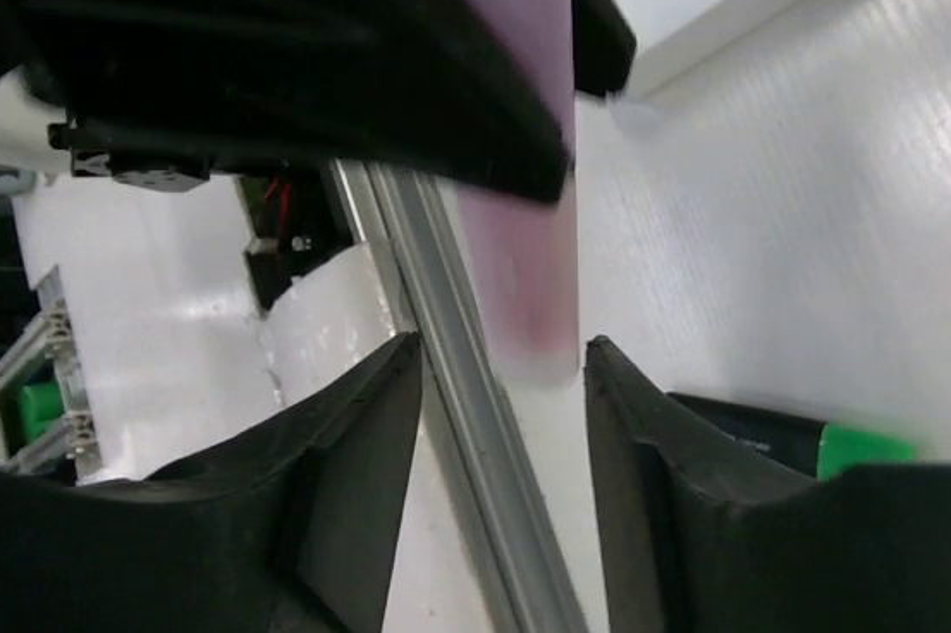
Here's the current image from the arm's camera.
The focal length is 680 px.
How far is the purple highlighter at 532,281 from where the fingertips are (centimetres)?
about 3 centimetres

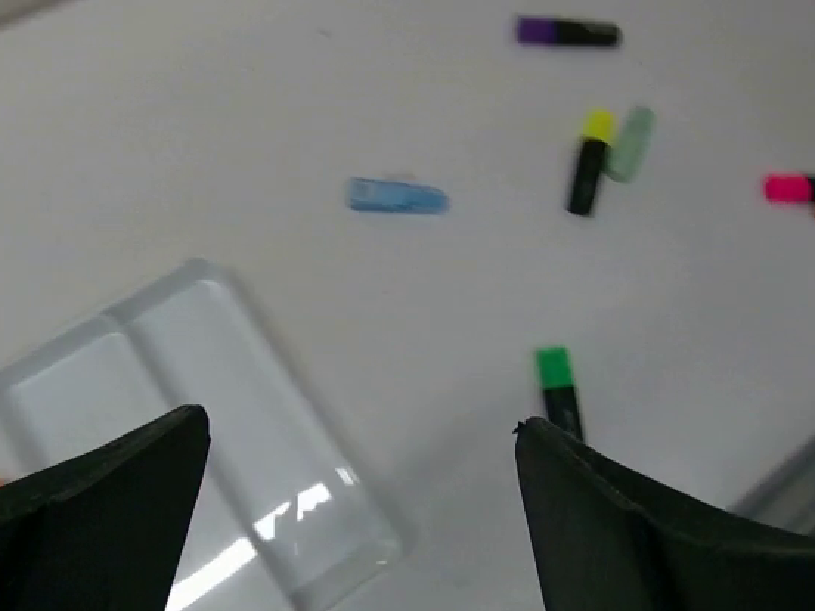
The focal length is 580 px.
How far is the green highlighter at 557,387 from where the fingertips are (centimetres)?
about 34 centimetres

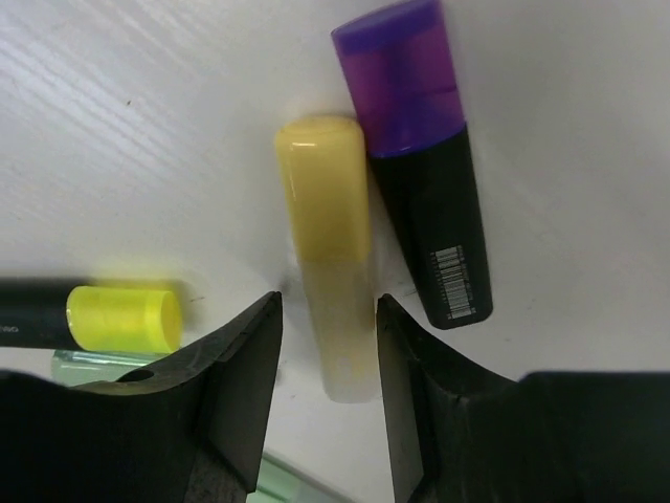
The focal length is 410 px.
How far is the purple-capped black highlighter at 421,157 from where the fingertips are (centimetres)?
about 6 centimetres

